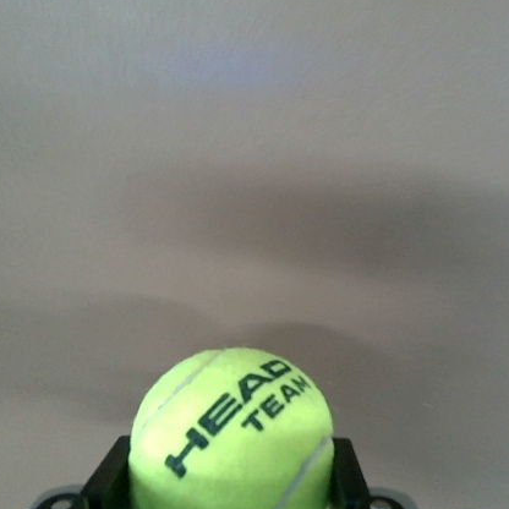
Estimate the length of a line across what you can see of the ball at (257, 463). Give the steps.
True span ≈ 5.7 cm
Endpoints: (129, 463), (332, 463)
Apparent span = 332 - 129 = 203 px
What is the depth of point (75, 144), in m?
0.161
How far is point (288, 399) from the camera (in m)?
0.133
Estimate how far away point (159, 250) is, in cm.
17.5
